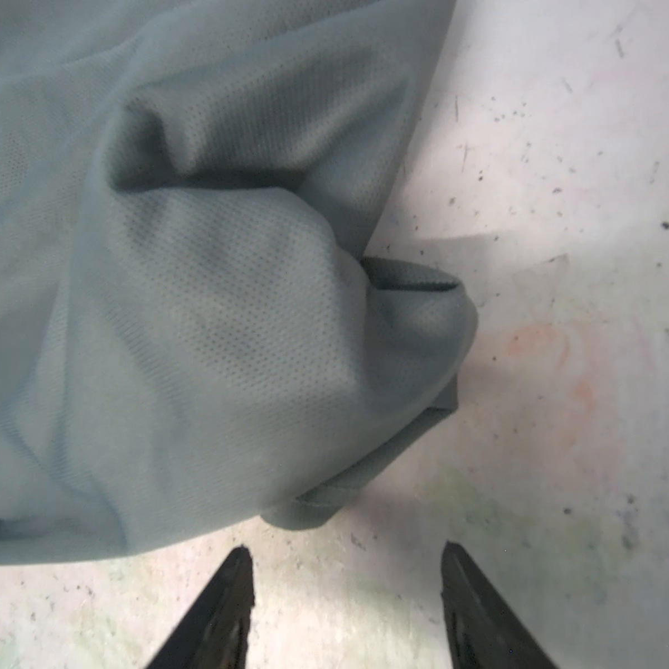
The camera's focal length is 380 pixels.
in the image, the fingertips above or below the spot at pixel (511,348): below
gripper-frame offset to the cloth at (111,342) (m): 0.06 left, 0.05 up, 0.02 forward
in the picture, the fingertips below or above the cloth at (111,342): below
